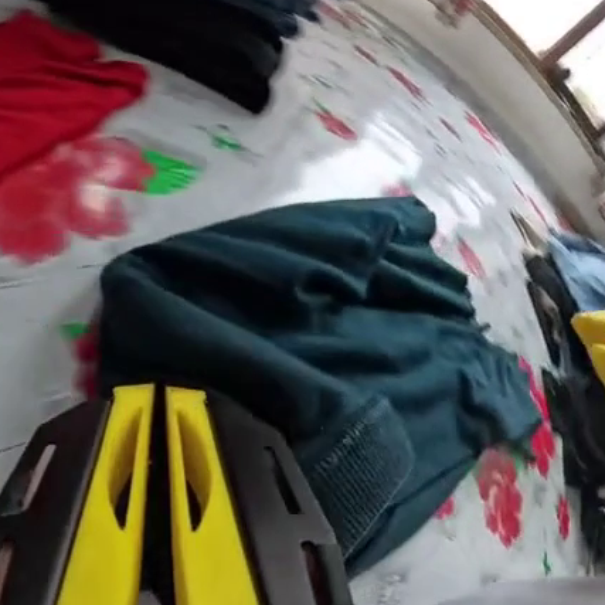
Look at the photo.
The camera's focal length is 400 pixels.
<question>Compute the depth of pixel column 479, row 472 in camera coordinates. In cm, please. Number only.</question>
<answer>48.6</answer>
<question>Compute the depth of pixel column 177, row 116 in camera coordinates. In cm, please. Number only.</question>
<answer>44.6</answer>
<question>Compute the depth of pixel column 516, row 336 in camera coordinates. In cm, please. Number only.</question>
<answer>76.1</answer>
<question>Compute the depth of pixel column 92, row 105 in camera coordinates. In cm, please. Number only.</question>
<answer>35.1</answer>
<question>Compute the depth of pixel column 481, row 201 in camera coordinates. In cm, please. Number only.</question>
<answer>102.3</answer>
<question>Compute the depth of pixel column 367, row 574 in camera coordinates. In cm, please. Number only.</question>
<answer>29.9</answer>
